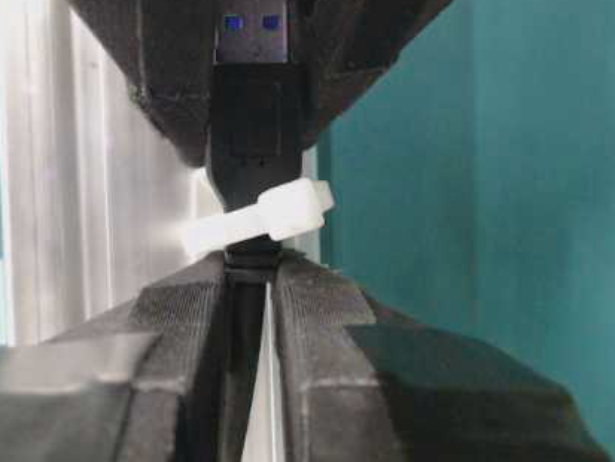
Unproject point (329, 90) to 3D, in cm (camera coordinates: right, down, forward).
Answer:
(0.3, -2.1, 14.2)

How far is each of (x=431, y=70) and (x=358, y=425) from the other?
5.99 inches

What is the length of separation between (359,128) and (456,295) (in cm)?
4.4

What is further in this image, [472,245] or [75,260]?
[472,245]

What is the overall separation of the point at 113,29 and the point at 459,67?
13.8cm

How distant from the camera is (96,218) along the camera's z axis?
0.193 meters

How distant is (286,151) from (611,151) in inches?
4.23

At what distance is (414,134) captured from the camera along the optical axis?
219 millimetres

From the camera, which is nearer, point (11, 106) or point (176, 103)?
point (176, 103)

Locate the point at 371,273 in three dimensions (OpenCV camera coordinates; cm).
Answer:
(1.4, 1.0, 21.8)

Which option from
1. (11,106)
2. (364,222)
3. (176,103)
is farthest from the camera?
(364,222)

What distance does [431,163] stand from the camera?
0.221 meters

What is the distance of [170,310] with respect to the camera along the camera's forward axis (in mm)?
112

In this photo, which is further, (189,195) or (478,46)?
(478,46)

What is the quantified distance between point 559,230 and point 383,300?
0.148ft

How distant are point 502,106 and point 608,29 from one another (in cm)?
3.2

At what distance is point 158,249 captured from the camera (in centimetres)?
19.5

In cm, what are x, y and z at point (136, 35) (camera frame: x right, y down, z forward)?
(-1.7, -2.0, 9.7)

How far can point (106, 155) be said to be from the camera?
0.193 m

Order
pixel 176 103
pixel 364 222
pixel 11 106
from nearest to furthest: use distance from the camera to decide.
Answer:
pixel 176 103
pixel 11 106
pixel 364 222

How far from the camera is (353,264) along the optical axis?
21.7 centimetres

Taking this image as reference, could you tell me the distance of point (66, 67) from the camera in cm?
19.2

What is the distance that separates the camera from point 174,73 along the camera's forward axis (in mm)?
107
